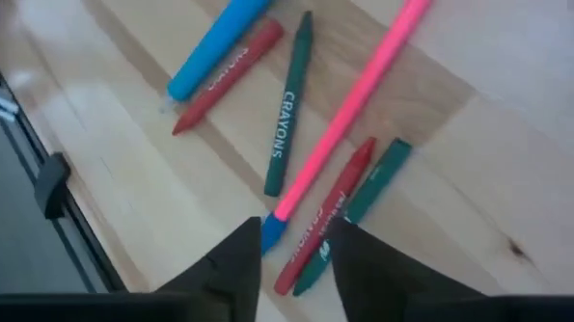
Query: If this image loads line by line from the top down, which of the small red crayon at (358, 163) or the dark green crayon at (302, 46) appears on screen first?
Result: The dark green crayon
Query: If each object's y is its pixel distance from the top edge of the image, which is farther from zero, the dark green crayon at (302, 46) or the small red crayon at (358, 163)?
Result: The small red crayon
